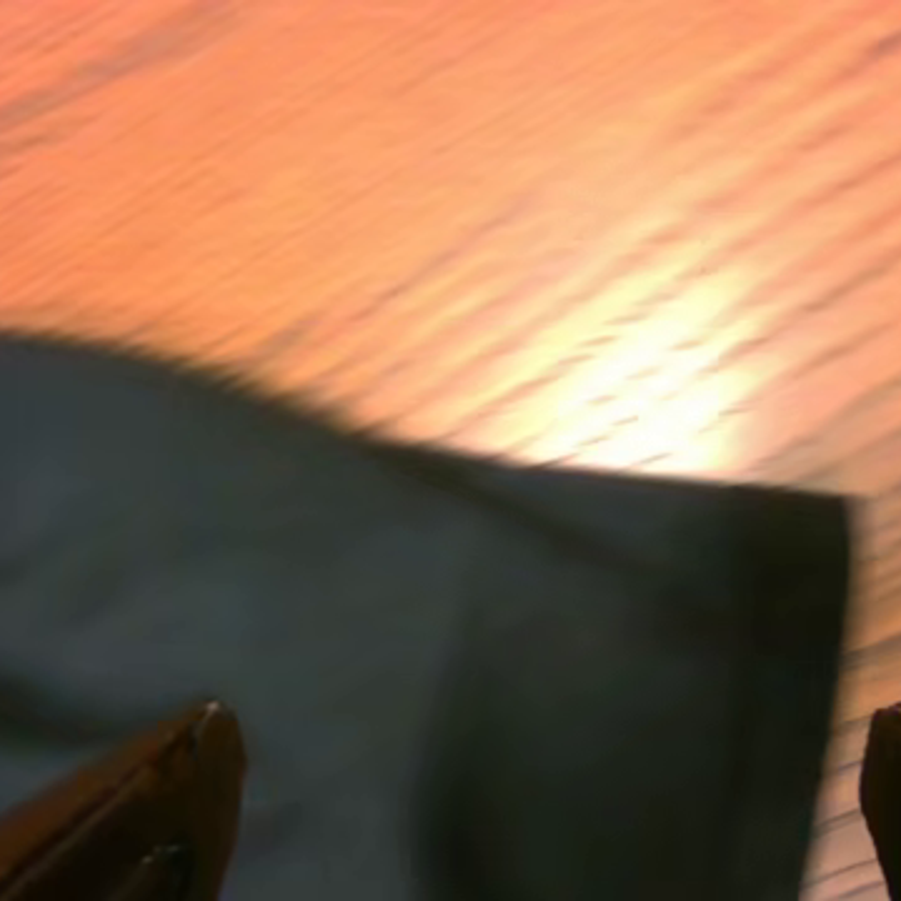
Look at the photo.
Q1. How far off is the black fabric at column 83, row 541 from the hand's fingertips? No need to be exact.
A1. approximately 162 mm

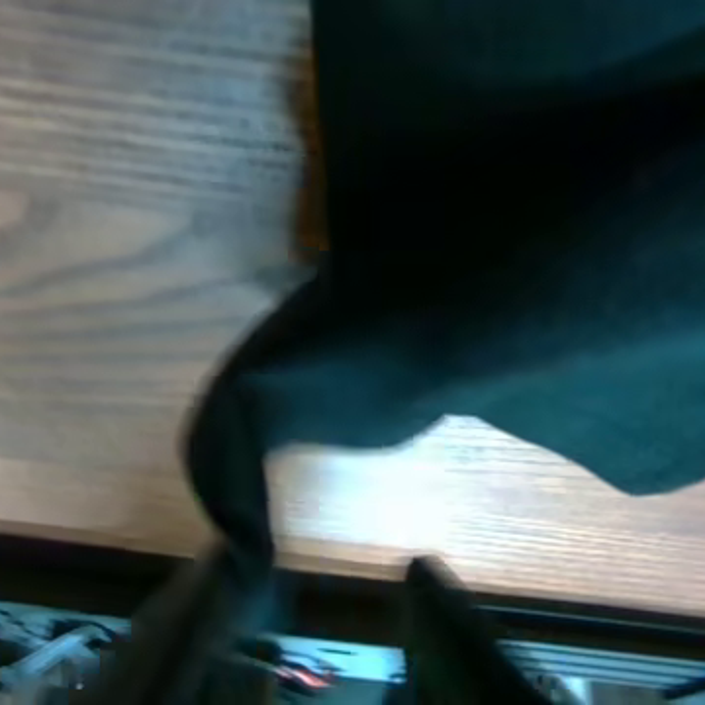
Q2. How far off is the black fabric at column 629, row 275 from the hand's fingertips? No need to be exact.
A2. approximately 70 mm

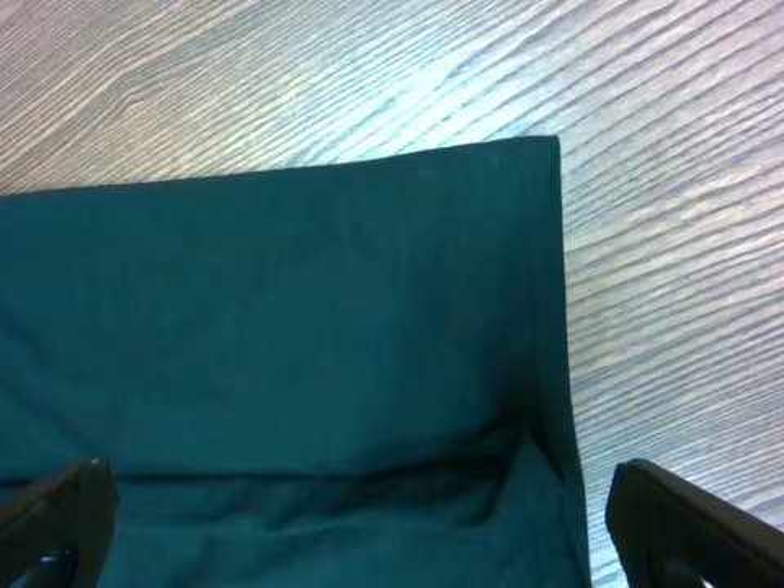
Q3. How far off is the fabric at column 273, row 335 from the hand's fingertips? No need to be exact.
A3. approximately 239 mm

